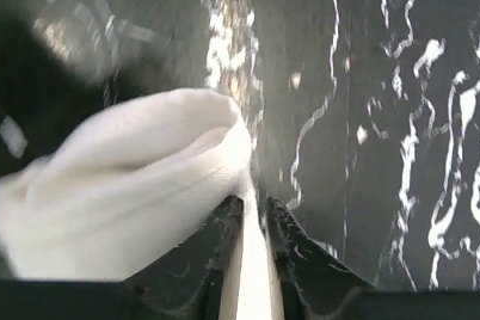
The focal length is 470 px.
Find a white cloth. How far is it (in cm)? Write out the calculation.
Location: (135, 179)
Endpoints: (10, 265), (237, 110)
Apparent size = √((237 - 10)² + (265 - 110)²) = 275 px
Actual size ≈ 8.6 cm
Depth = focal length × actual size / apparent size = 470 × 8.6 / 275 = 14.7 cm
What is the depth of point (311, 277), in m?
0.084
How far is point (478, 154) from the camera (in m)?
0.275
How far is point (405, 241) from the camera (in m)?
0.260
